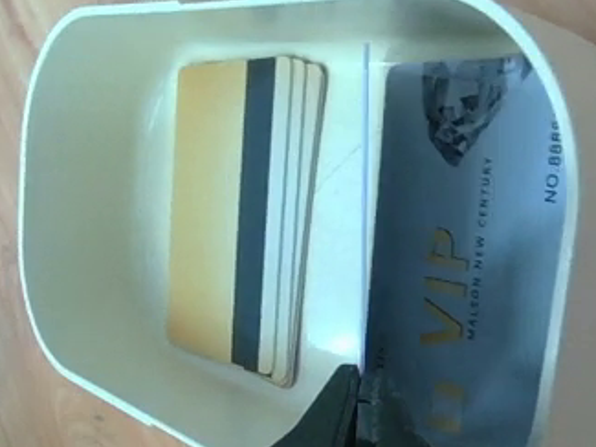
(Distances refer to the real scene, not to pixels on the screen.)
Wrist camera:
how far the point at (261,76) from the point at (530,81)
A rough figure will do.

9 cm

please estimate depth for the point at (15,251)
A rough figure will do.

37 cm

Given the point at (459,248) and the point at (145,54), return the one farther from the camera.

the point at (145,54)

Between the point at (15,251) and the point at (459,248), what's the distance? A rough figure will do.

26 cm

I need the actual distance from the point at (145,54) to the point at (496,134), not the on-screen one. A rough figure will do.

13 cm

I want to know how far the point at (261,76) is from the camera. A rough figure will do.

22 cm

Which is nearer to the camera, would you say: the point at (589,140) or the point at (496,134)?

the point at (589,140)

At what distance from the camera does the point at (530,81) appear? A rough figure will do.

14 cm

